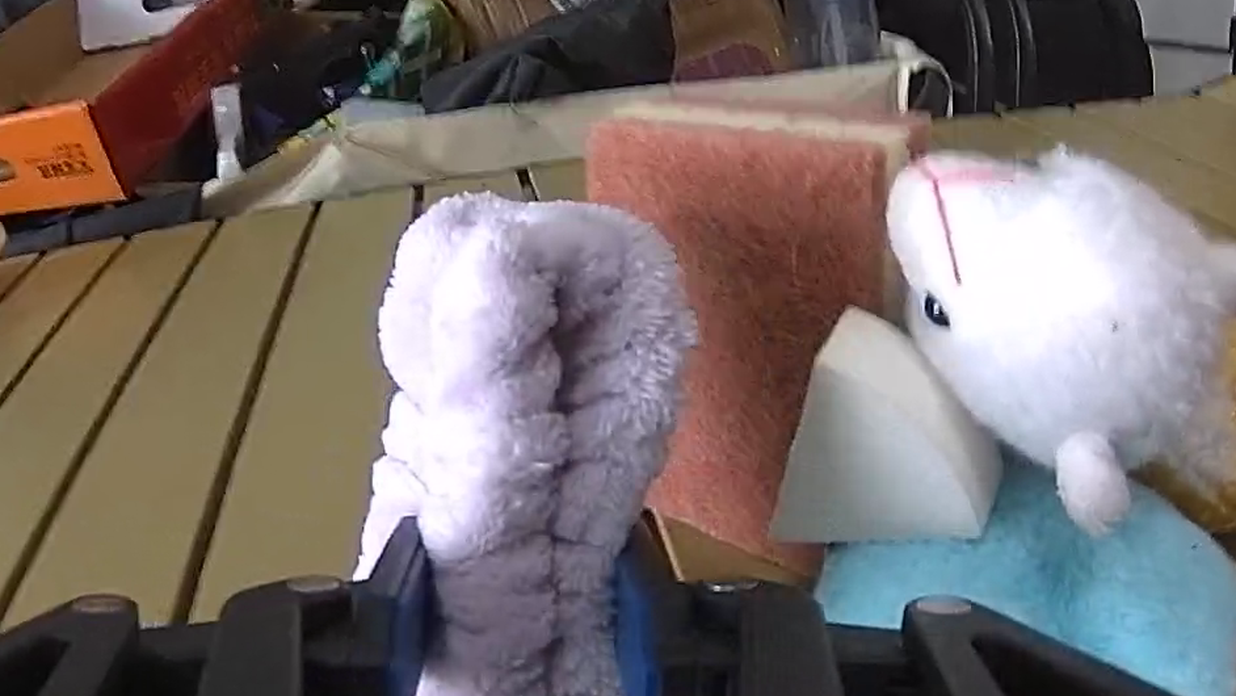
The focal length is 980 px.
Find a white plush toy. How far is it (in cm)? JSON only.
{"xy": [1055, 317], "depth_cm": 13.2}
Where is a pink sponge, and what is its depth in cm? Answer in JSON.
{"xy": [727, 277], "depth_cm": 19.9}
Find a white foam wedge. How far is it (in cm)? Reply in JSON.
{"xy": [885, 448], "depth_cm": 15.5}
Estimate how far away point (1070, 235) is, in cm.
13.2
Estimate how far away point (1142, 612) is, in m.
0.140
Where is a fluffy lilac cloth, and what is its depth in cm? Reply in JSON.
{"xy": [530, 422], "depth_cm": 13.3}
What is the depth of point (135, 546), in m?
0.268
